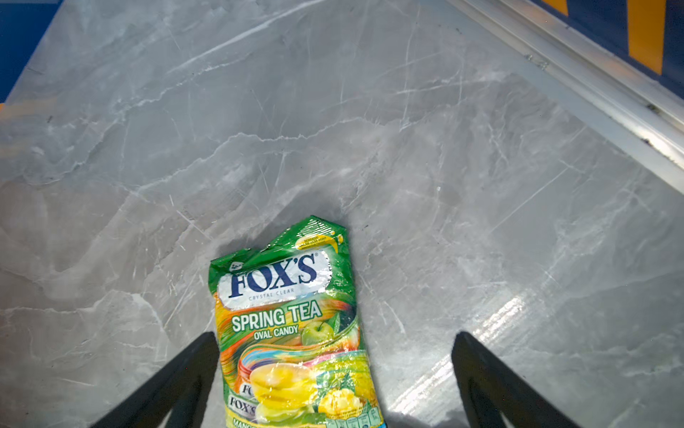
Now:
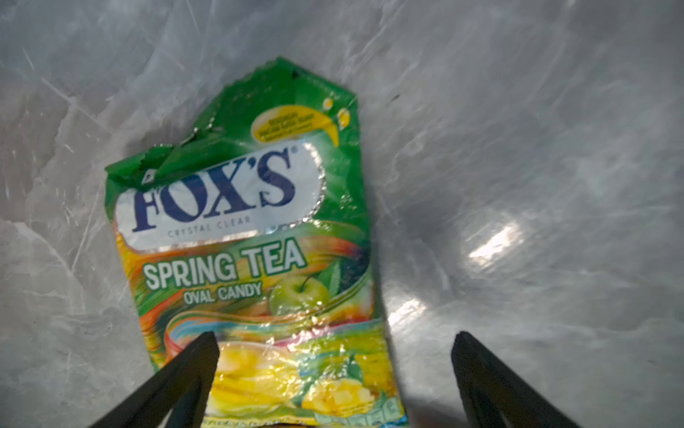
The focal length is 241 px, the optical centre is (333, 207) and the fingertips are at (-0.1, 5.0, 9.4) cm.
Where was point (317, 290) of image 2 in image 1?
[327, 329]
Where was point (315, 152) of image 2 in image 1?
[326, 255]
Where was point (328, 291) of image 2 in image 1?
[333, 330]
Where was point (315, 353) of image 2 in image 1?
[326, 370]
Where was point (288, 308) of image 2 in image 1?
[311, 341]
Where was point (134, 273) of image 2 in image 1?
[225, 322]
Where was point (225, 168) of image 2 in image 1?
[282, 263]
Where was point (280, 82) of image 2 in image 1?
[311, 224]
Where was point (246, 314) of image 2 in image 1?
[288, 345]
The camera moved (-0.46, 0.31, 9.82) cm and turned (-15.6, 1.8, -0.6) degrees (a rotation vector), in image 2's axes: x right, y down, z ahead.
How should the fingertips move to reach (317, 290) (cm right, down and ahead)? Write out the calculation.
Same point in image 1: (327, 329)
Lens distortion: small, but non-square pixels can throw off triangulation
Depth ≈ 9.7 cm
Right of the camera ≈ -0.7 cm
Down from the camera ≈ 3.1 cm
Offset = (right, down, depth) − fingertips = (-0.7, 3.1, 9.7) − (-0.1, 5.0, 9.4) = (-0.6, -1.9, 0.3) cm
Between the fingers? maybe
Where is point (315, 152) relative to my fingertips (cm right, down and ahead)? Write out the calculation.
Same point in image 1: (326, 255)
Lens distortion: small, but non-square pixels can throw off triangulation
Depth ≈ 9.0 cm
Right of the camera ≈ -0.7 cm
Down from the camera ≈ -1.9 cm
Offset = (right, down, depth) − fingertips = (-0.7, -1.9, 9.0) − (-0.1, 5.0, 9.4) = (-0.6, -6.9, -0.4) cm
Between the fingers? no
